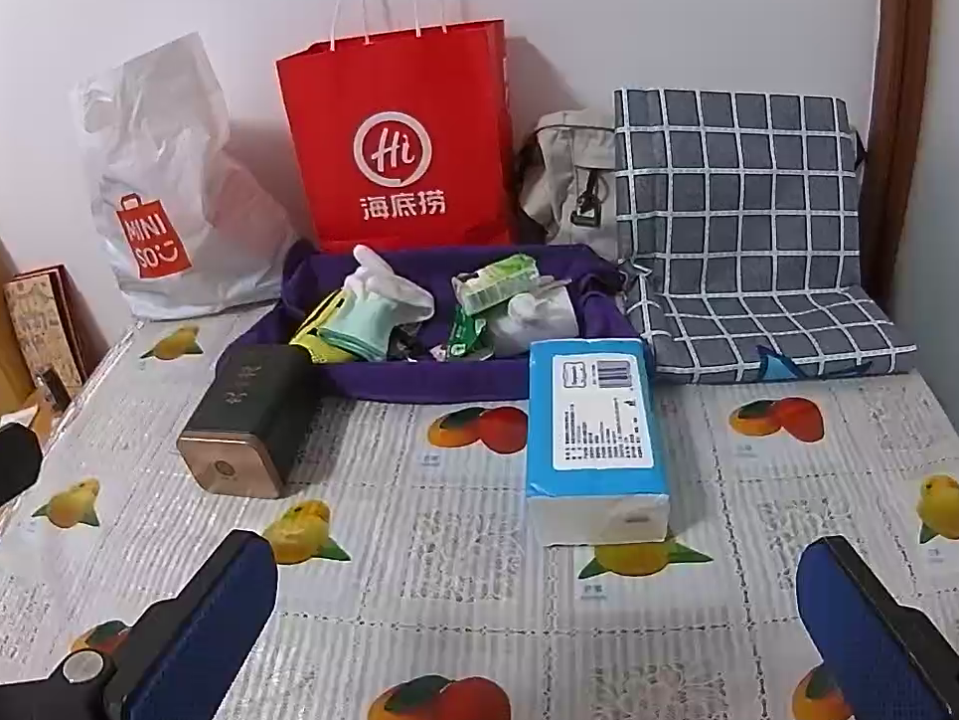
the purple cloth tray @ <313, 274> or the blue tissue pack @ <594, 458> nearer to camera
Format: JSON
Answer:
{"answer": "blue tissue pack"}
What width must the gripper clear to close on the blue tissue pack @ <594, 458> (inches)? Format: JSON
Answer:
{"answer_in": 3}
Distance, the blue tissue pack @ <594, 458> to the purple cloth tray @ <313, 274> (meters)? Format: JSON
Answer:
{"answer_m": 0.44}
